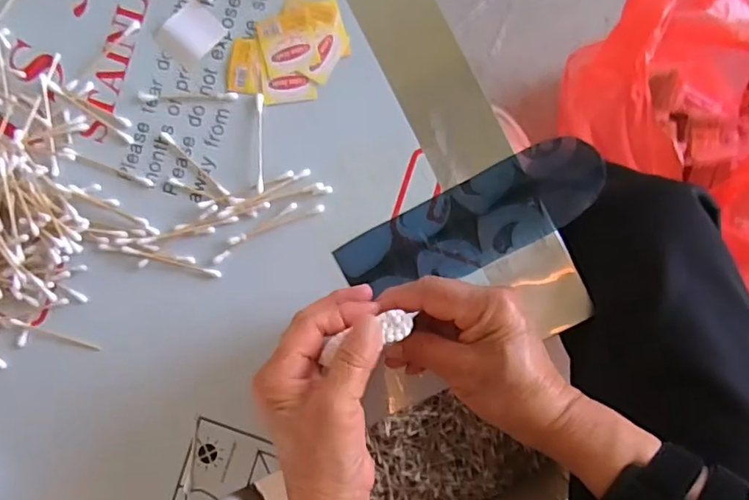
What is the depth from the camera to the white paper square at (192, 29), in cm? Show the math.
Edge pixels: (166, 54), (211, 12)
Real size parallel to the image plane ≈ 4.5 cm
Size in the image = √((211 - 166)² + (54 - 12)²) = 62 px
Focal length ≈ 560 px
Distance from the camera = focal length · real size / size in the image = 560 · 4.5 / 62 = 40.6 cm
